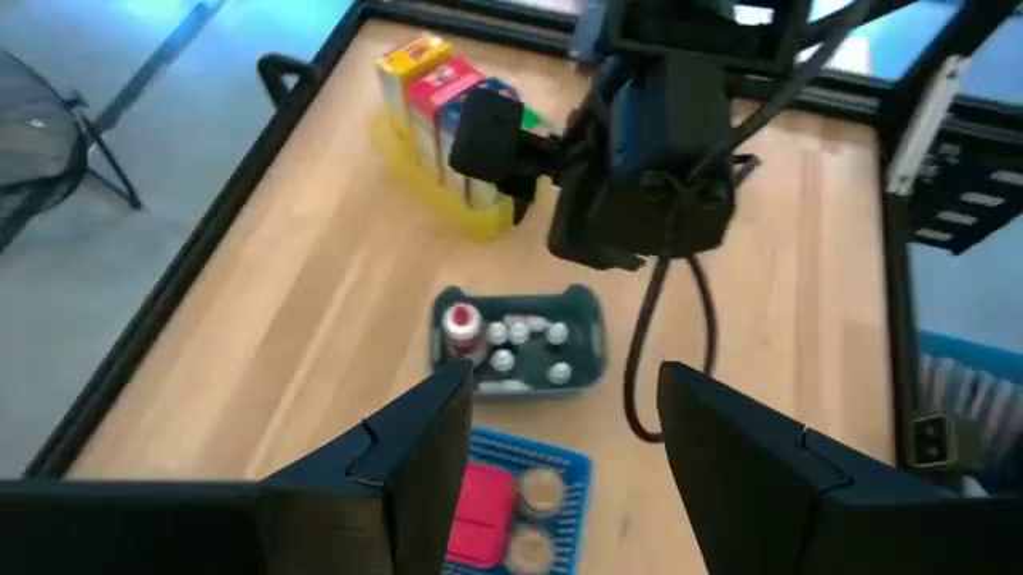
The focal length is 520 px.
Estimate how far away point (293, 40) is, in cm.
198.6
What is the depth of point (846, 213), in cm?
60.9
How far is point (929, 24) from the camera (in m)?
0.631
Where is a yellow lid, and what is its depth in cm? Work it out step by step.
Pixel: (409, 61)
Edges: (390, 71), (447, 41)
Size in the image = √((447 − 390)² + (71 − 41)²) = 64 px
True size ≈ 6.8 cm
Depth = focal length × true size / size in the image = 520 × 6.8 / 64 = 55.2 cm
